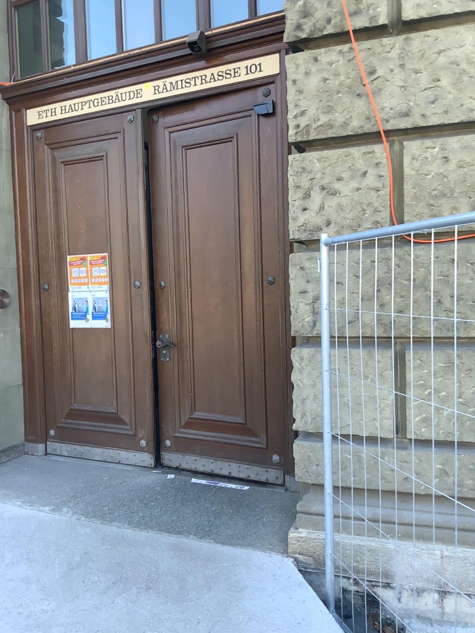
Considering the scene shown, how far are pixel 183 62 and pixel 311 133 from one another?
163 centimetres

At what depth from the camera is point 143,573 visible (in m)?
2.66

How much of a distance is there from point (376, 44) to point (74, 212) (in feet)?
9.04

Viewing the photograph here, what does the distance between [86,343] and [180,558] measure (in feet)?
7.02

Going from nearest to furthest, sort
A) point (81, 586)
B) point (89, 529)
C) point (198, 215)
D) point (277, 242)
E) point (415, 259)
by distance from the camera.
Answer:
point (415, 259) → point (81, 586) → point (89, 529) → point (277, 242) → point (198, 215)

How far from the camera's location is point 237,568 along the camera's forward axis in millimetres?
2674

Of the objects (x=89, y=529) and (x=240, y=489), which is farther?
(x=240, y=489)

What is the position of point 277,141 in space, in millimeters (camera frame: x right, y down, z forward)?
(279, -1157, 3598)

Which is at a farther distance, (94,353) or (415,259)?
(94,353)

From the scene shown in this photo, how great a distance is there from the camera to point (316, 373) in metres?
2.75

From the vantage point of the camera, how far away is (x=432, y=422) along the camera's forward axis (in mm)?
2537

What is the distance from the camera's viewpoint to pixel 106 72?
4.10 meters

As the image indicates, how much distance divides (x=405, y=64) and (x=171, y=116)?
1966 mm

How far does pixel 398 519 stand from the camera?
8.66ft

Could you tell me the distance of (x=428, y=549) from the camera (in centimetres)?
251

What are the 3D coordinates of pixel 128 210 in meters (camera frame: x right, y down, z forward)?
(-0.85, -0.78, 4.12)

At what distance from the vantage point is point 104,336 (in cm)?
431

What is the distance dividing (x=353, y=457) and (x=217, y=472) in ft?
4.82

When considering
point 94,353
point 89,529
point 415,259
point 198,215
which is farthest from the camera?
point 94,353

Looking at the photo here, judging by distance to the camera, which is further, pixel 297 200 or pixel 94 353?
pixel 94 353

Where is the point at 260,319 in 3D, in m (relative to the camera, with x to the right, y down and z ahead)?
(0.17, 0.07, 3.72)

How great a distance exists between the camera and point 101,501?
3.49 m

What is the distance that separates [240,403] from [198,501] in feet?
2.48
